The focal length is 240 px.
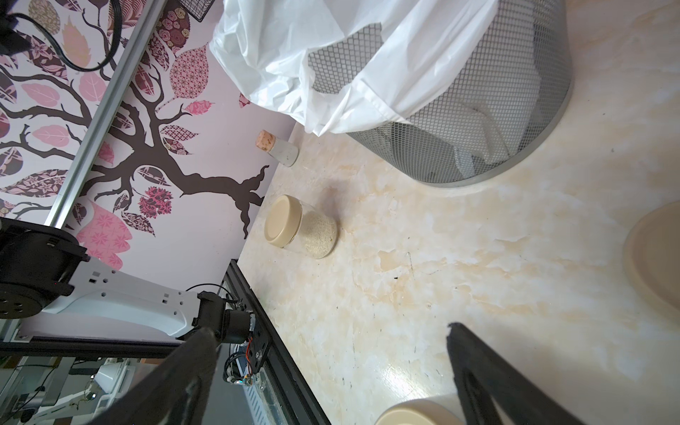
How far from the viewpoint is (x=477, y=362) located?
0.251 ft

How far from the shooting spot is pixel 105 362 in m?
0.719

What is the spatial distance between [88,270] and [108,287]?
1.49 inches

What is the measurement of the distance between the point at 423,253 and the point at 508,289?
0.315 feet

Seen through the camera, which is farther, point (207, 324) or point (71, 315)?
point (71, 315)

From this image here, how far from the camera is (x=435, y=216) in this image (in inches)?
12.41

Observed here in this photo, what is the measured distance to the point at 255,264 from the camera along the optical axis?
0.669 metres

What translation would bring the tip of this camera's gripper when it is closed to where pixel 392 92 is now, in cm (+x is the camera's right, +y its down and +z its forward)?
(3.8, -11.7, 5.7)

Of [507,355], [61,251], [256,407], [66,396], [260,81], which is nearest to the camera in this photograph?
[260,81]

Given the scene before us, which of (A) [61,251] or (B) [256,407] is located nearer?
(A) [61,251]

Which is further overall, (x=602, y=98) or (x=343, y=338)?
(x=343, y=338)

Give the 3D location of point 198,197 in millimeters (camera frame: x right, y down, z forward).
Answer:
(-416, -22, 743)

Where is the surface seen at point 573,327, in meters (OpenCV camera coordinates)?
(0.196, 0.092, 0.192)

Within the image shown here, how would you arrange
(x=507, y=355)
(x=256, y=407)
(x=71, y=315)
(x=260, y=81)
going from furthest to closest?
(x=71, y=315) > (x=256, y=407) > (x=507, y=355) > (x=260, y=81)

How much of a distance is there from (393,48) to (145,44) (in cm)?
73.9

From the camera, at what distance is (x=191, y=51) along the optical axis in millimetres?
672

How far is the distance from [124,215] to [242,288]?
1.209 feet

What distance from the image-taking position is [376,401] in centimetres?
28.8

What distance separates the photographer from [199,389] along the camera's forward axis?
0.280 ft

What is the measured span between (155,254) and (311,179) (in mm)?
519

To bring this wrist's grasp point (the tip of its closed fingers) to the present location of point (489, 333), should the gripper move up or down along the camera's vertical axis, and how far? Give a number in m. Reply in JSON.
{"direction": "down", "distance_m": 0.066}

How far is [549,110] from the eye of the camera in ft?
0.773

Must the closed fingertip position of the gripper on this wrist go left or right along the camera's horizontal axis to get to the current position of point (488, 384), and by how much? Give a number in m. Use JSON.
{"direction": "right", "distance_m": 0.047}

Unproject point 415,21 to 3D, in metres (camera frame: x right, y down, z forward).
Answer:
(0.045, -0.090, 0.126)

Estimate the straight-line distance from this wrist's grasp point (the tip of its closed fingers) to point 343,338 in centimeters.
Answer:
29.3

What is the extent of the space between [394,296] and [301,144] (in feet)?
1.709

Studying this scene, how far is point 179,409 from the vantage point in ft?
0.262
